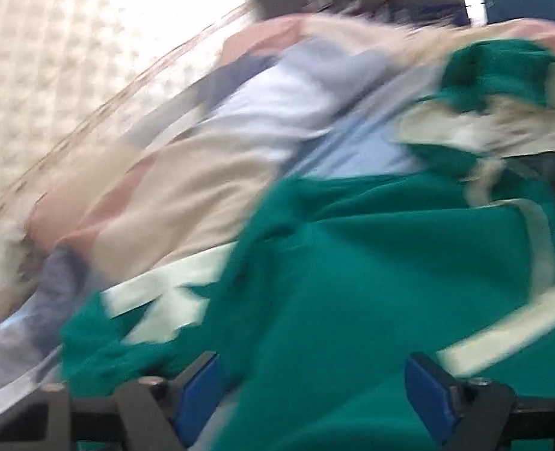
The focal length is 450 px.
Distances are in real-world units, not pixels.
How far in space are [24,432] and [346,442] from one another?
22.4 cm

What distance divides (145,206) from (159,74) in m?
0.561

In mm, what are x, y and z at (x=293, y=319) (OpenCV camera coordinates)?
(12, 76, 361)

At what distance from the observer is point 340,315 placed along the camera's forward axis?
1.160 ft

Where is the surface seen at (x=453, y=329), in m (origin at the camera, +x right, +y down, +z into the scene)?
(0.137, 0.080, 0.325)

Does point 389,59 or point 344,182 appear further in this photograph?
point 389,59

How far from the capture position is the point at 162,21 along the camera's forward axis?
1.030m

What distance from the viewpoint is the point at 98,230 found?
0.601m

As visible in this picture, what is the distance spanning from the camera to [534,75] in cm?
41.9

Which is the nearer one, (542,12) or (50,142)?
(50,142)

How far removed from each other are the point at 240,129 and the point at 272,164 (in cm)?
7.1

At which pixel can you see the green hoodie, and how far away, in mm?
(368, 274), 392 mm

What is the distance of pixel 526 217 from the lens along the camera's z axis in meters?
0.367

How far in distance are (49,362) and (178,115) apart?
1.818ft

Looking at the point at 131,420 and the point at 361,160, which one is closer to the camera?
the point at 131,420

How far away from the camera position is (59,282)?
22.77 inches

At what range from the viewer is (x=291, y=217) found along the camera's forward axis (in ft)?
1.579

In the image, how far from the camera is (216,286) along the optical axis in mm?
429
